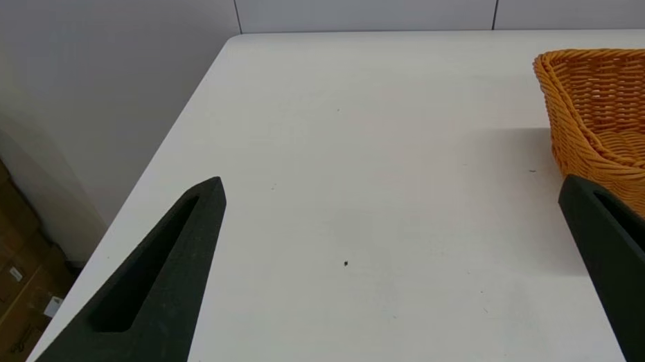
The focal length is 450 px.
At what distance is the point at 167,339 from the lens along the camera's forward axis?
0.269ft

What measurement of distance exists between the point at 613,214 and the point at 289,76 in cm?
54.5

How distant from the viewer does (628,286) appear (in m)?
0.084

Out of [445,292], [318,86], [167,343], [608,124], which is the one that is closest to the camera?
[167,343]

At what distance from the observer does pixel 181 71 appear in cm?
78.8

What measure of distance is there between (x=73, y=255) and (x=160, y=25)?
0.695m

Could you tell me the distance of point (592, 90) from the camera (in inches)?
17.32

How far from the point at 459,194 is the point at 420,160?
6.2cm

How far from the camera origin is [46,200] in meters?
1.031

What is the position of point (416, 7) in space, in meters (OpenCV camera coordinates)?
(0.142, -0.261, 0.677)

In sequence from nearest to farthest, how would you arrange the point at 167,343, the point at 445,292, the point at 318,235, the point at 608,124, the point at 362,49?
the point at 167,343 < the point at 445,292 < the point at 318,235 < the point at 608,124 < the point at 362,49

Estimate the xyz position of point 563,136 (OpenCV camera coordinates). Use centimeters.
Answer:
(20.5, -3.8, 36.4)

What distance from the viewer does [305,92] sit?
580 mm

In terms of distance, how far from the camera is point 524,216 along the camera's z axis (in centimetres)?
38.5

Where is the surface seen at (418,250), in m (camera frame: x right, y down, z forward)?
(0.081, 0.059, 0.367)

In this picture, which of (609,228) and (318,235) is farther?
(318,235)

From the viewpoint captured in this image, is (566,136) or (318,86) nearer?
(566,136)

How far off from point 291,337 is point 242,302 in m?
0.050

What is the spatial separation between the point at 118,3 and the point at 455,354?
70.5cm

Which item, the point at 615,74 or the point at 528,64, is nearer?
the point at 615,74

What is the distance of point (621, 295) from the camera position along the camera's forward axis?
8.7cm

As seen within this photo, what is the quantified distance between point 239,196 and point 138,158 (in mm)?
564

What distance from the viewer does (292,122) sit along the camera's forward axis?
528 mm
